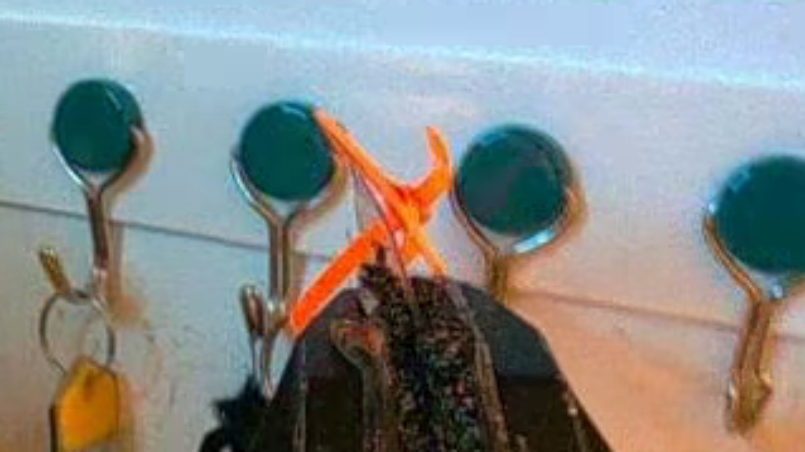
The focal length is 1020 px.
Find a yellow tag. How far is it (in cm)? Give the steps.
Pixel: (89, 397)
Edge pixels: (87, 359), (87, 448)
Size in the image = 448 - 359 = 89 px
True size ≈ 1.7 cm
Depth = focal length · true size / size in the image = 1020 · 1.7 / 89 = 19.5 cm
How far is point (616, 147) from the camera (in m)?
0.156
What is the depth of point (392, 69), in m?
0.170
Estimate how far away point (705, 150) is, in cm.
15.1
